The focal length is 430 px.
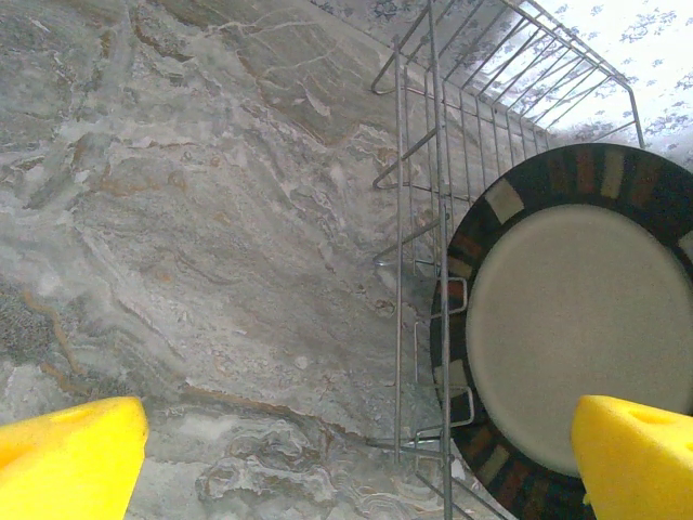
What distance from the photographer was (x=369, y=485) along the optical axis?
0.34 metres

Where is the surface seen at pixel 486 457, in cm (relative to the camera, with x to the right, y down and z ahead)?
(9.0, 13.1, 28.0)

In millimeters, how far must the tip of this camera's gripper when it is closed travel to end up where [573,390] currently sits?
222

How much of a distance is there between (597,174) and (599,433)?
0.23 m

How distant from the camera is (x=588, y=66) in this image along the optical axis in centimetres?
49.5

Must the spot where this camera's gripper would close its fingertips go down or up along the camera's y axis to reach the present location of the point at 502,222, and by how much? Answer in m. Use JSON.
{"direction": "up", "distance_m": 0.062}

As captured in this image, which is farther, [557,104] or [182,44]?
[557,104]

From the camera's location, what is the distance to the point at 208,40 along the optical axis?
1.178ft

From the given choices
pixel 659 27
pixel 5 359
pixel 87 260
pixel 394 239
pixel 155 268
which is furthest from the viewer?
pixel 659 27

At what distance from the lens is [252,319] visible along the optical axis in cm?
32.2

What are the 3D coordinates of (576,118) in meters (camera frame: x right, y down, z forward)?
(0.308, -0.195, 0.577)

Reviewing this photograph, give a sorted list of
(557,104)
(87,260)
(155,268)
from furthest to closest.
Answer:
(557,104)
(155,268)
(87,260)

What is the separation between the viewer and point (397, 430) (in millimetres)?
352

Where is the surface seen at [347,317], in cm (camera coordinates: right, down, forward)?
(-0.4, 4.9, 36.3)

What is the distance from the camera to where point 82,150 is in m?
0.29

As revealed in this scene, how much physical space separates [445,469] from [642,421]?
7.21 inches

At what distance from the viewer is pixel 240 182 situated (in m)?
0.34

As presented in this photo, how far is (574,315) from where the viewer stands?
269mm

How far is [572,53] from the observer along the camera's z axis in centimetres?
48.1

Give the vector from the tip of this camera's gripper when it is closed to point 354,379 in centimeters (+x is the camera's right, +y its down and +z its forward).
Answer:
(0.1, 6.4, 26.0)

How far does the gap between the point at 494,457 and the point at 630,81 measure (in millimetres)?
483

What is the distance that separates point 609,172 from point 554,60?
30.5 centimetres

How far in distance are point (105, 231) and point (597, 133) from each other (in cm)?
62.8

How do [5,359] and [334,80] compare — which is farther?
[334,80]

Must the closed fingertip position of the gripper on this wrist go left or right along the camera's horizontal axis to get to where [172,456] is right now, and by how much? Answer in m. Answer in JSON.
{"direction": "left", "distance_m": 0.117}

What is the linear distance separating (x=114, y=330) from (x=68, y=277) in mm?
44

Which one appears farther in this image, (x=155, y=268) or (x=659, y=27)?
(x=659, y=27)
